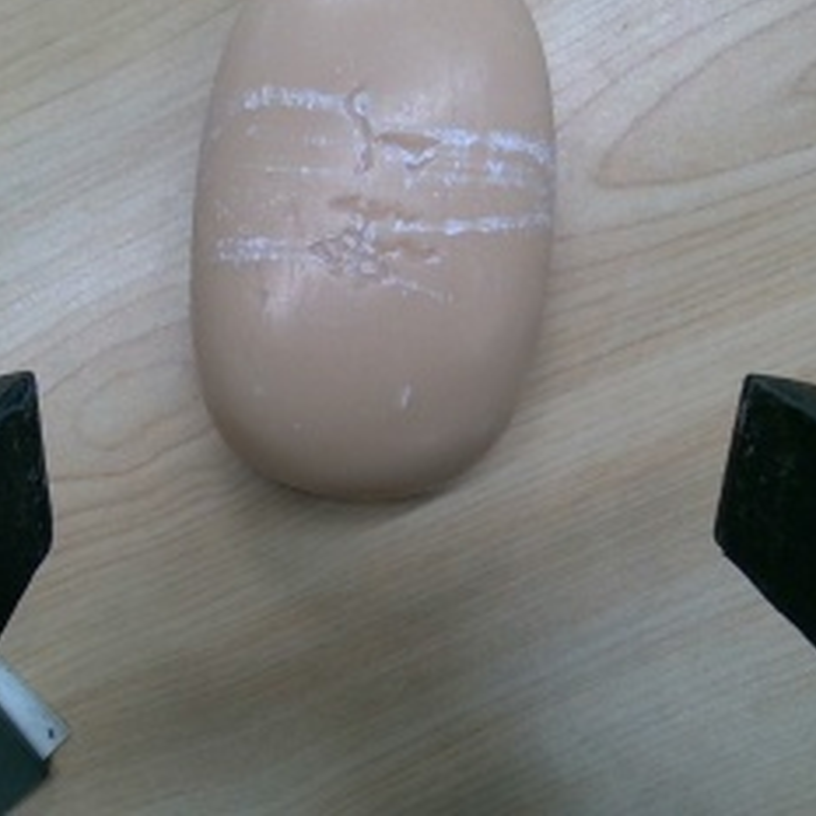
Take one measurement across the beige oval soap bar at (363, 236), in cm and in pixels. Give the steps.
True size ≈ 5.6 cm
Opposite edges: (194, 236), (551, 236)
Size in pixels = 551 - 194 = 357 px
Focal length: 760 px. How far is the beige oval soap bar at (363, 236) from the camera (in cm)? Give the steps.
Distance = focal length · true size / size in pixels = 760 · 5.6 / 357 = 11.9 cm
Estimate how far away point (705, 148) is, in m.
0.138
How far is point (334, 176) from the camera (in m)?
0.114
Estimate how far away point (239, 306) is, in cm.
11.6
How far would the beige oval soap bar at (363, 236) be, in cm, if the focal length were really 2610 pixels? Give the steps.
Distance = focal length · true size / size in pixels = 2610 · 5.6 / 357 = 40.9 cm
